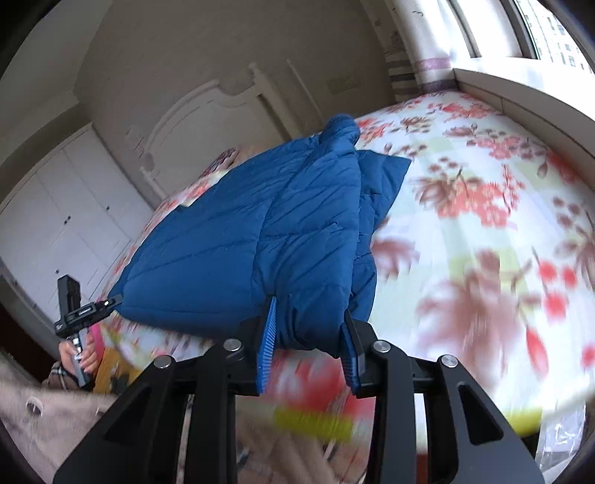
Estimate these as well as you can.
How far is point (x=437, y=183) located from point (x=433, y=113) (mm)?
Around 245 mm
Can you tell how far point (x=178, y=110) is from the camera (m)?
Around 1.250 m
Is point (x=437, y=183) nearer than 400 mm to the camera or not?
Yes
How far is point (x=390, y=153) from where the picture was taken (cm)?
Around 29.5 cm
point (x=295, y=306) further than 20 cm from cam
No
